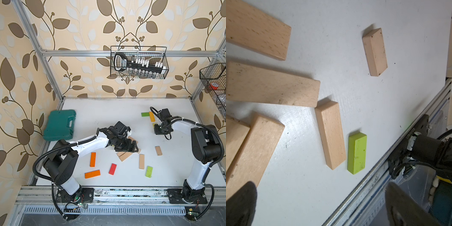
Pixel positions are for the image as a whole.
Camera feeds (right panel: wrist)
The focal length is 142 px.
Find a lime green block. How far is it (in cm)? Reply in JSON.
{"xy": [357, 152], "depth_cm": 22.8}
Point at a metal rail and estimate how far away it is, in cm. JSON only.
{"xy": [380, 175], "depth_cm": 31.7}
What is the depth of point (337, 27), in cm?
17.6
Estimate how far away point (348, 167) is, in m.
0.241
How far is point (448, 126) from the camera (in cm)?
58.1
